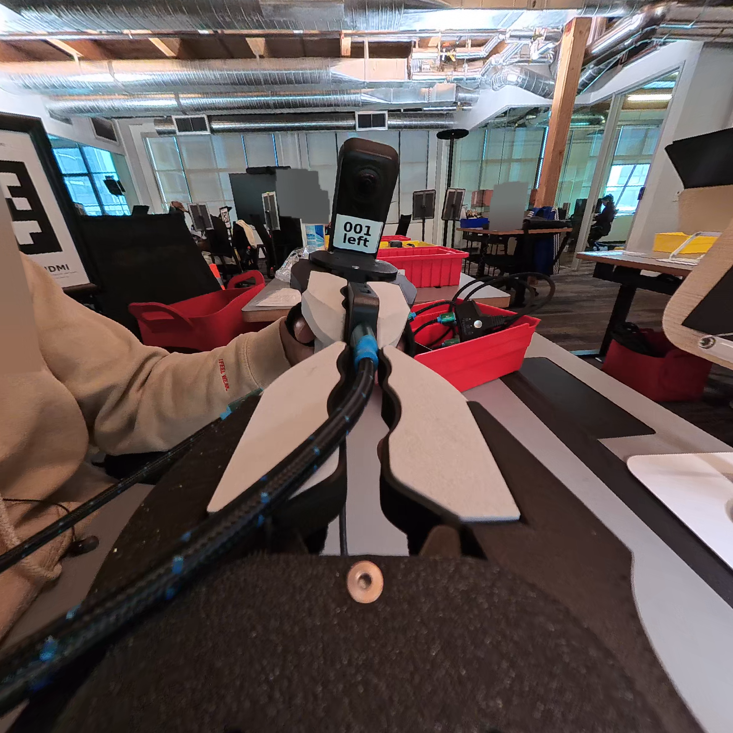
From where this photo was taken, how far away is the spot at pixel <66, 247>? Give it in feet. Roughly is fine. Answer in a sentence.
From the viewpoint of this photo, the spot at pixel <66, 247> is 2 ft away.
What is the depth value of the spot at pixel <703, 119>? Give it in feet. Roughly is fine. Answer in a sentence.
Along the camera's viewing axis, the spot at pixel <703, 119> is 12 ft out.
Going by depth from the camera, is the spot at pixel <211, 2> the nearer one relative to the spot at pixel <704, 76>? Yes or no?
yes
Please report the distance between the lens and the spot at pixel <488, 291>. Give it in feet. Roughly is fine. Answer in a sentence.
Relative to the camera, the spot at pixel <488, 291> sits at a depth of 3 ft.
